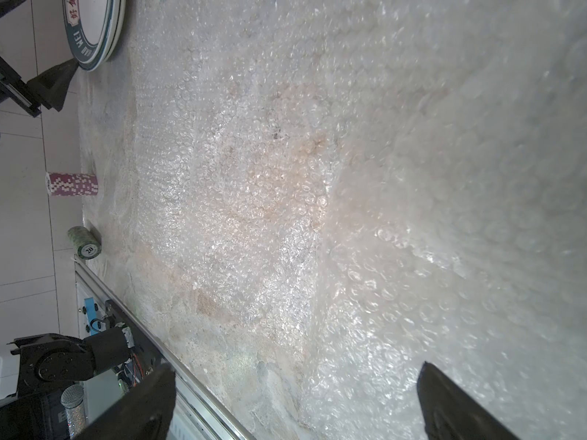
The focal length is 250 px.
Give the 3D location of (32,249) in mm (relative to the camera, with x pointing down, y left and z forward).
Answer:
(64, 605, 575)

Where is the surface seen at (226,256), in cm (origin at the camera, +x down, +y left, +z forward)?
(4.0, 7.8, 28.6)

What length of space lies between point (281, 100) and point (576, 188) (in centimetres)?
20.0

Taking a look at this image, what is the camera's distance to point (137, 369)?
0.427 metres

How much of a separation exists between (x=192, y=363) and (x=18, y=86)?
44.8cm

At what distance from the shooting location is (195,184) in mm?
308

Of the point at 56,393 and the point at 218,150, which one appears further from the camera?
the point at 56,393

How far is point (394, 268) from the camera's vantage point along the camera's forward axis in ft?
0.581

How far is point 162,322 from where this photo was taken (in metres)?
0.397

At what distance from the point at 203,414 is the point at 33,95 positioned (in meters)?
0.512

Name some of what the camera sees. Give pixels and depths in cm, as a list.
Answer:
- purple roll [72, 183]: 47.8 cm
- bubble wrap [371, 191]: 18.2 cm

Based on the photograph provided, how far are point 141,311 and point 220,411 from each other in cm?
22.8

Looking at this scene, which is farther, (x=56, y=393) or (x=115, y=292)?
(x=115, y=292)

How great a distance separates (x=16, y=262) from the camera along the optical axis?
1.846 ft

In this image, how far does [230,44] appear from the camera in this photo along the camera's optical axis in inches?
9.93

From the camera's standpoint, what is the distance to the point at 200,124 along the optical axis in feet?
0.956

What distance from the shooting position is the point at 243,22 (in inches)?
9.49

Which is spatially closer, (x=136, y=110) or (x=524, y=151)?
(x=524, y=151)
